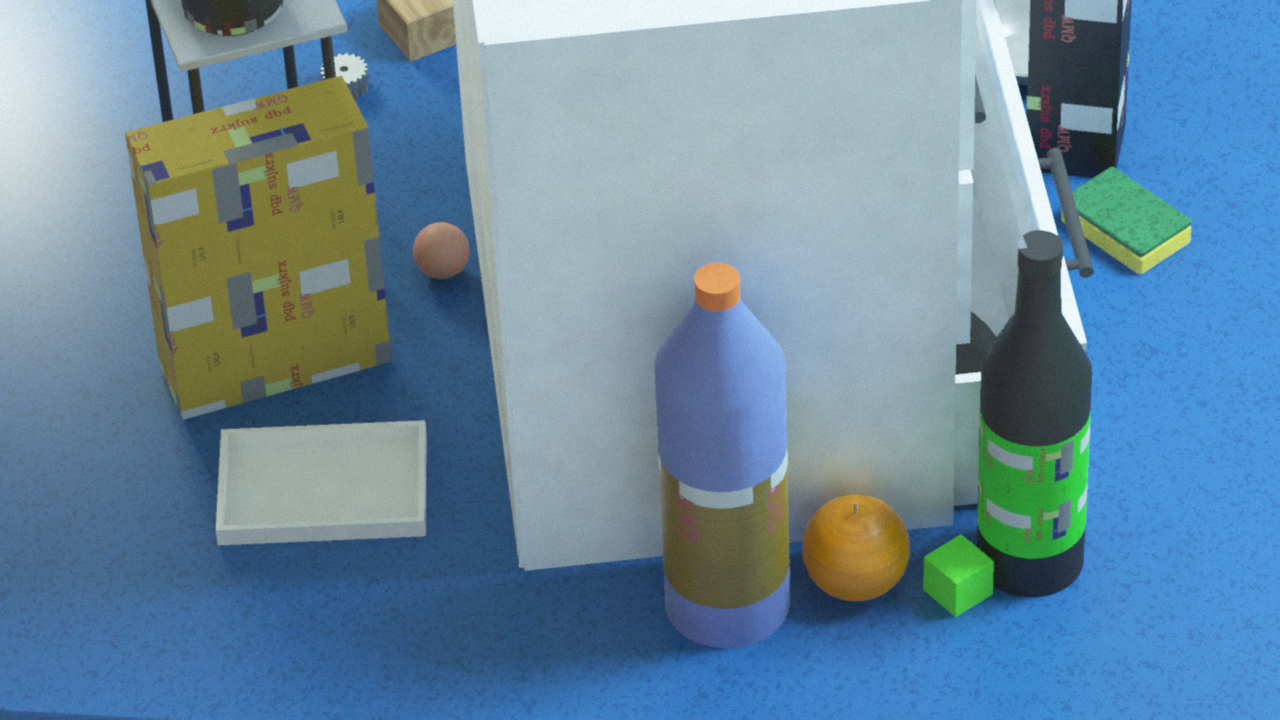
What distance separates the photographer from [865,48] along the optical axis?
297.7 centimetres

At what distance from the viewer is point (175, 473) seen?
335.8 cm

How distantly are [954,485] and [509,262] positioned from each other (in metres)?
0.407

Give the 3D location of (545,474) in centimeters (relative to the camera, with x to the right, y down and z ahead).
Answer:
(-6.6, 8.0, 321.1)

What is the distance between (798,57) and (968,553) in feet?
1.421

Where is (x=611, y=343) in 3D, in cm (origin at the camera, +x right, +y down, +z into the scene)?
(-1.9, -1.1, 313.1)

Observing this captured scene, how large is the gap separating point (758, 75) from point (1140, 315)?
569 mm

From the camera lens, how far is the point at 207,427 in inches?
133.52

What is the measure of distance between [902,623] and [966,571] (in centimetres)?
5.9

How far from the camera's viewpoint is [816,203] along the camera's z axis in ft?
10.055

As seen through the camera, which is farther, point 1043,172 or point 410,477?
point 1043,172

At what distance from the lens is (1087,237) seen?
350.2cm

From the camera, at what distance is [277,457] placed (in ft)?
11.030

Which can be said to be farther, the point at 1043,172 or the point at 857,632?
the point at 1043,172

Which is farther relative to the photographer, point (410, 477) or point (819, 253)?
point (410, 477)

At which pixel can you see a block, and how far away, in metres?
(418, 25), 3.664 metres

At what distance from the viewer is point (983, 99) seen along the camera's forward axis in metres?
3.441

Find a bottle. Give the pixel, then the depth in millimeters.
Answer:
[1034, 434], 3127 millimeters

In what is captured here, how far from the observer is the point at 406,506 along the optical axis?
332.1 centimetres
